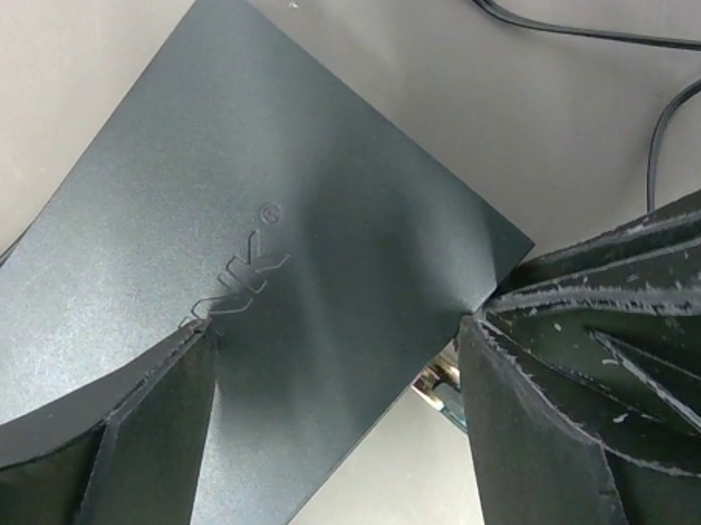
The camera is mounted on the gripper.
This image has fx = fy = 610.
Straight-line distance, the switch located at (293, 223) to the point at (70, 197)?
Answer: 2.2 in.
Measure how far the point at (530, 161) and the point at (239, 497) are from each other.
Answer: 4.7 in.
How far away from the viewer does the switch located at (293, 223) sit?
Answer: 5.7 in.
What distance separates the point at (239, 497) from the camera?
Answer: 6.1 in.
